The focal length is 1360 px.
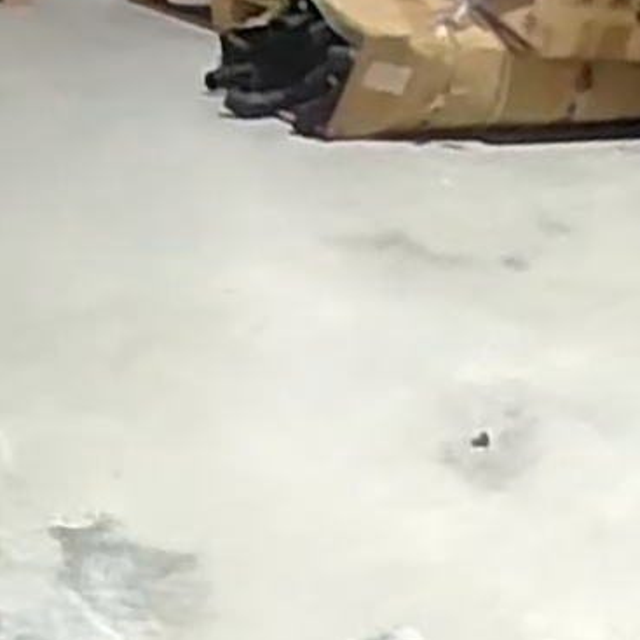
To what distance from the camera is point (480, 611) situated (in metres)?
1.222

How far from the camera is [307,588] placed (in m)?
1.219

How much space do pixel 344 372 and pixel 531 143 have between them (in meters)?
1.271

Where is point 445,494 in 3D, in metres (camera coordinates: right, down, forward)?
(0.134, 0.186, 1.433)

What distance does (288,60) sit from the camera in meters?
2.848

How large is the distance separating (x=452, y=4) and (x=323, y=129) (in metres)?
0.362

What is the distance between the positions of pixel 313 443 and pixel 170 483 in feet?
0.601

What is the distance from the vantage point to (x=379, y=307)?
6.235ft

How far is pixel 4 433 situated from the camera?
1.481 metres

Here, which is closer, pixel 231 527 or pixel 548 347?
pixel 231 527

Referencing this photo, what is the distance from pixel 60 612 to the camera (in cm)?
117.3

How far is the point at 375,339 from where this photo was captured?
5.840ft

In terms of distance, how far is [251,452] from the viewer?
4.801 ft

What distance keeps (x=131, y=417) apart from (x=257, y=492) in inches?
8.56

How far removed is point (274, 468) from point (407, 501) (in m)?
0.146

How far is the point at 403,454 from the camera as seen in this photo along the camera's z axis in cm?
149.0

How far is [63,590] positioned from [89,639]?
0.078m

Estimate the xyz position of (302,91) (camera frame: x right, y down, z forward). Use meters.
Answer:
(-0.035, -0.465, 2.807)

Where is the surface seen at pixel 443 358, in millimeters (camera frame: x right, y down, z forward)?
(164, 52, 1791)
